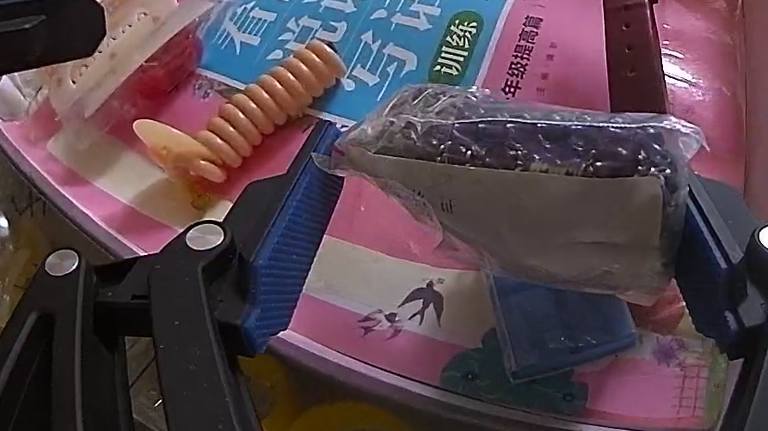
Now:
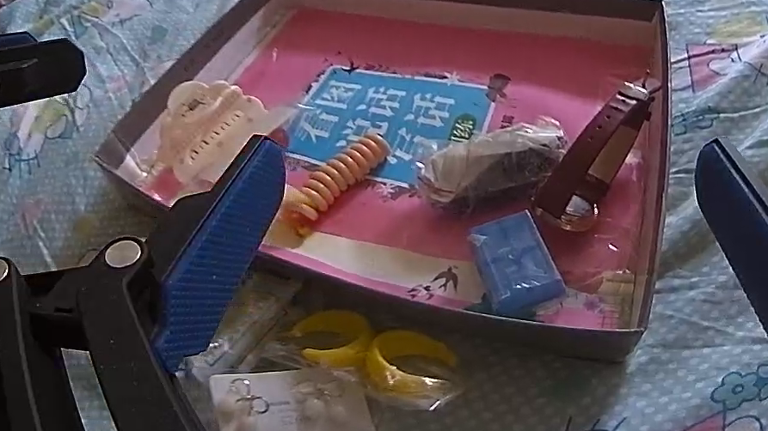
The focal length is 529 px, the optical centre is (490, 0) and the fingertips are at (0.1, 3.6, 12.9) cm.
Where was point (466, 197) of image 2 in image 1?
[463, 163]
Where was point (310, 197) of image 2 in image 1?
[212, 145]
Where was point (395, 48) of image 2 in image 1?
out of view
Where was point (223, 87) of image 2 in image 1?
out of view
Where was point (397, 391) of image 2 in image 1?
out of view
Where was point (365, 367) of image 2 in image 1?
out of view
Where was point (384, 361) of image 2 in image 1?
out of view
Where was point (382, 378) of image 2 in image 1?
out of view
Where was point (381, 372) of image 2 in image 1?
out of view
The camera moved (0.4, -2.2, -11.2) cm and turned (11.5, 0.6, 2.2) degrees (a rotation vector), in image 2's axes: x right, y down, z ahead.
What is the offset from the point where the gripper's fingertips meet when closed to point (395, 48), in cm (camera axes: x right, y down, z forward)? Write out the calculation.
Match in image 1: out of view, so can't triangulate
Depth: about 36.9 cm
Right of the camera = (x - centre x) * depth / focal length = (395 - 490) * 36.9 / 529 = -6.6 cm
Down from the camera = (y - centre y) * depth / focal length = (48 - 0) * 36.9 / 529 = 3.3 cm
From the fingertips = (right, down, depth) - fingertips = (-6.6, 3.3, 36.9) - (0.1, 3.6, 12.9) = (-6.7, -0.3, 24.0) cm
Would the fingertips close on that exact spot? no
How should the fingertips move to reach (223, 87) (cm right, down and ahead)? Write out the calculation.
Match in image 1: out of view, so can't triangulate
Depth: about 29.8 cm
Right of the camera: about -16.7 cm
Down from the camera: about 5.4 cm
From the fingertips = (right, down, depth) - fingertips = (-16.7, 5.4, 29.8) - (0.1, 3.6, 12.9) = (-16.8, 1.8, 16.9) cm
Would the fingertips close on that exact spot? no
